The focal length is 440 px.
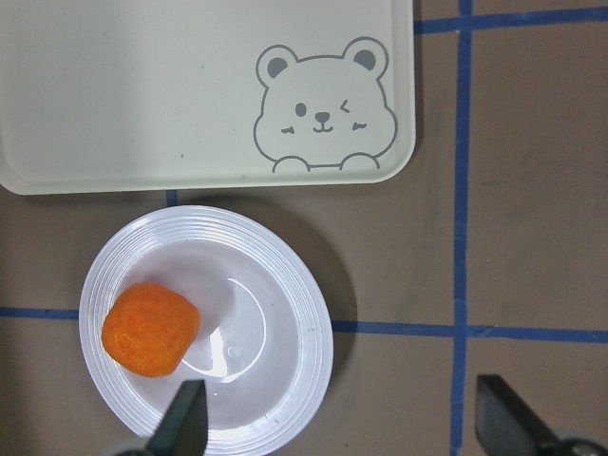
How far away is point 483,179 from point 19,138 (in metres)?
0.404

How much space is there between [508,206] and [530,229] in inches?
0.95

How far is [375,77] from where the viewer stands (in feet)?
1.105

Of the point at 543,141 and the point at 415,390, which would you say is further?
the point at 415,390

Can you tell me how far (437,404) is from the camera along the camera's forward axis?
368 millimetres

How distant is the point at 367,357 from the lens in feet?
1.225

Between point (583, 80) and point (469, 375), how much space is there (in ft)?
0.792

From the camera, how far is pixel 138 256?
1.214 feet

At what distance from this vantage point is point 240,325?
38.5 centimetres

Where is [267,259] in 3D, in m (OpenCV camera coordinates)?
(-0.033, 0.028, 0.347)

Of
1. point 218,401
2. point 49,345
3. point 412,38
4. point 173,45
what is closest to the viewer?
point 412,38

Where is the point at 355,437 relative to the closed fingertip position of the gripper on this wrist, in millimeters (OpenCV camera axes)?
(30, 127, 227)

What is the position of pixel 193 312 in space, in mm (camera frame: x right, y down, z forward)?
(-97, 73, 366)

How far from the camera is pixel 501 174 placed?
333 mm

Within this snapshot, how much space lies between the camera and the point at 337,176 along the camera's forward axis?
354 millimetres

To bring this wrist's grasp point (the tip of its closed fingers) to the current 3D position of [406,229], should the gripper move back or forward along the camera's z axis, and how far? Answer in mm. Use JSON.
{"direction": "forward", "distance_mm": 192}

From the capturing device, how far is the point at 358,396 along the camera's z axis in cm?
38.0

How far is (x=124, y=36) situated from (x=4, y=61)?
0.121 m

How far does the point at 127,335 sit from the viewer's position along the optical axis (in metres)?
0.337

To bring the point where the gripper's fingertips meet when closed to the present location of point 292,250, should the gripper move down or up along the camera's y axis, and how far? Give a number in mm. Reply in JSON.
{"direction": "up", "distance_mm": 39}

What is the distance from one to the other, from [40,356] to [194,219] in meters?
0.235

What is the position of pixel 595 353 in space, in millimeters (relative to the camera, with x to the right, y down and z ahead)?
(222, 100, 340)

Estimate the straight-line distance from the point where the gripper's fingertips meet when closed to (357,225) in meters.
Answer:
0.209

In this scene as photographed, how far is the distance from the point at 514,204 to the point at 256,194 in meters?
0.205

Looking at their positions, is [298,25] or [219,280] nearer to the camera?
[298,25]

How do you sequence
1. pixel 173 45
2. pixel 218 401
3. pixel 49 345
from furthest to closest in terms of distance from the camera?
pixel 49 345 > pixel 218 401 > pixel 173 45

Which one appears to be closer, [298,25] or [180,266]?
[298,25]
